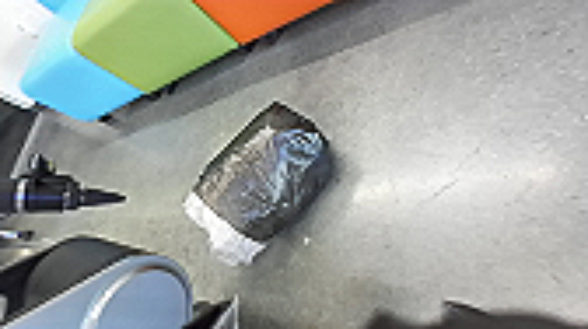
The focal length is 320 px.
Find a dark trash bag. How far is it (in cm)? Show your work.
Position in the image: (267, 176)
Edge pixels: (227, 218), (316, 129)
Size in the image = sqrt((316 - 227)**2 + (218 - 129)**2) = 126 px
Real size ~ 29.3 cm
Distance from the camera = focal length * real size / size in the image = 320 * 29.3 / 126 = 74.4 cm
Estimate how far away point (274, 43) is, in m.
1.260
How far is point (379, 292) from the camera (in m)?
0.688
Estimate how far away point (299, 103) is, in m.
1.048
